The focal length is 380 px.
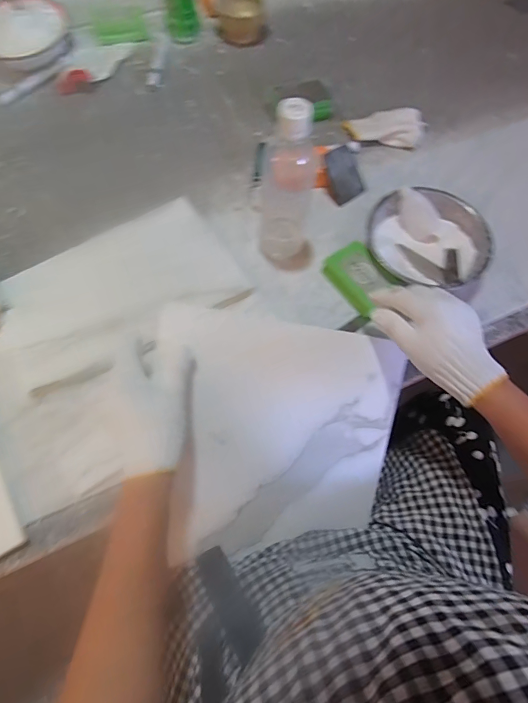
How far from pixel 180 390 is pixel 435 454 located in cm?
36.5

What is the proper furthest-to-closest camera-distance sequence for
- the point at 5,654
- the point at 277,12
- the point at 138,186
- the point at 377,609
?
1. the point at 5,654
2. the point at 277,12
3. the point at 138,186
4. the point at 377,609

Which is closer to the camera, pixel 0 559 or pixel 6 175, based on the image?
pixel 0 559

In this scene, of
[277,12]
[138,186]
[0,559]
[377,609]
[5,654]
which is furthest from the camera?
[5,654]

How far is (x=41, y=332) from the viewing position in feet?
1.589

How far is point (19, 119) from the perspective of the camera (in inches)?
25.29

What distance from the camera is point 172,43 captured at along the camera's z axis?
0.728 m

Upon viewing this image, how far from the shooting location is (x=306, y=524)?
48.0cm

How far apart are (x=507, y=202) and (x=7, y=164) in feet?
2.584

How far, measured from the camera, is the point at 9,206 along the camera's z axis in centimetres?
56.8

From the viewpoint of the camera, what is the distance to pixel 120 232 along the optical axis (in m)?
0.524

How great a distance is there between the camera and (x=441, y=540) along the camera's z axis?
0.448 metres

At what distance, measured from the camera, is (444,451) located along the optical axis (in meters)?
0.518

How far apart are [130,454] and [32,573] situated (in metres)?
1.032

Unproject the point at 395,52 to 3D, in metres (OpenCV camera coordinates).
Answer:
(0.258, -0.588, 0.750)

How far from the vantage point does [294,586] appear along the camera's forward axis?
1.240ft

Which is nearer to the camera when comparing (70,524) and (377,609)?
(377,609)

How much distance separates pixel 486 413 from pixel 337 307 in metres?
0.223

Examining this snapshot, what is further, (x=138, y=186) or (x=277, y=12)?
(x=277, y=12)

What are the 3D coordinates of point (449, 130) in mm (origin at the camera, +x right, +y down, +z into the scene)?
(336, -402, 694)

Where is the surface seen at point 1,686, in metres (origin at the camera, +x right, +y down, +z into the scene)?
(-0.691, 0.881, 1.004)

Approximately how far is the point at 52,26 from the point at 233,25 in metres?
0.323

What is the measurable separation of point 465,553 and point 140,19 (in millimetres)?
1001
